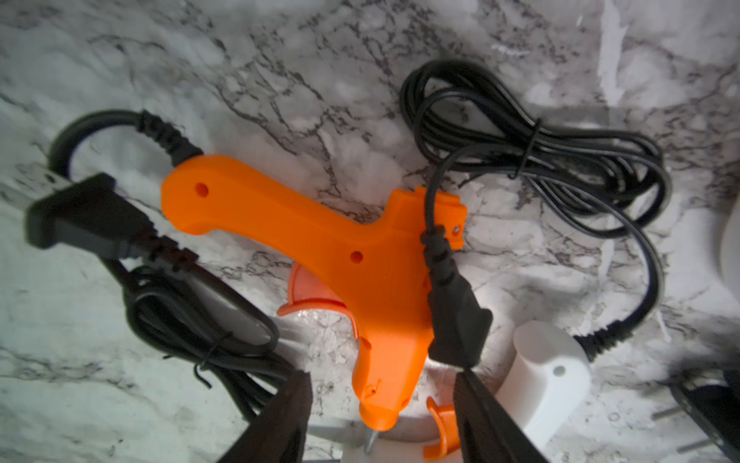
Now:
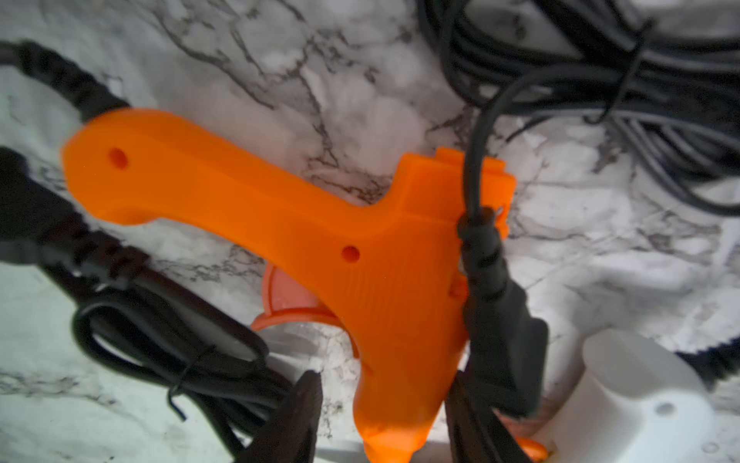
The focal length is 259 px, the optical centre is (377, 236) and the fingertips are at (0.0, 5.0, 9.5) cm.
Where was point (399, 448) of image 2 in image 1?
[388, 408]
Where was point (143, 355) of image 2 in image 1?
[177, 337]
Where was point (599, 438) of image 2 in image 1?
[523, 398]
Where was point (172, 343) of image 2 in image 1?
[202, 328]
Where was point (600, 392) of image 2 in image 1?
[523, 365]
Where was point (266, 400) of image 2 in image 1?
[277, 373]
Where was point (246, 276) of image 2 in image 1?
[263, 276]
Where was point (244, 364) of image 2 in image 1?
[257, 346]
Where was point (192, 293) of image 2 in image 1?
[228, 286]
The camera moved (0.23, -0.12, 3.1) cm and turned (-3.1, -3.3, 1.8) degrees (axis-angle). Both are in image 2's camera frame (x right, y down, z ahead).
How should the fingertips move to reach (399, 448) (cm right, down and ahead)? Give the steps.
Match in image 1: (388, 408)
Lens distortion: small
With the camera's turn undone = (388, 408) rotated by (3.1, 3.3, -1.8) degrees = (407, 389)
Shift in y = 389 - 448 = -59 px
Pixels from centre = 389 - 236 = 153 px
Depth = (focal length * move down - pixels from centre * move ahead) / shift = (259 * (-0.12) - 153 * 3.1) / (-59) = (-31.08 - 474.3) / (-59) = -505.38 / (-59) = 8.6 cm
Right of the camera: about 0.7 cm
Down from the camera: about 6.6 cm
Offset = (right, down, depth) - fingertips = (0.7, 6.6, 8.6) - (0.0, 5.0, 9.5) = (0.7, 1.6, -0.9) cm
If I closed now, would that point be between the fingertips? yes
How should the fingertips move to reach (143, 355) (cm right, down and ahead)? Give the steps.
Match in image 1: (177, 337)
Lens distortion: small
With the camera's turn undone = (177, 337) rotated by (3.1, 3.3, -1.8) degrees = (206, 323)
Shift in x = 206 - 143 = 63 px
Pixels from centre = 206 - 377 = -171 px
Depth = (focal length * move right - pixels from centre * move ahead) / shift = (259 * 0.23 - (-171) * 3.1) / 63 = (59.57 - (-530.1)) / 63 = 589.67 / 63 = 9.4 cm
Right of the camera: about -8.5 cm
Down from the camera: about 4.0 cm
Offset = (right, down, depth) - fingertips = (-8.5, 4.0, 9.4) - (0.0, 5.0, 9.5) = (-8.5, -1.0, -0.1) cm
If I closed now, would that point be between the fingertips? no
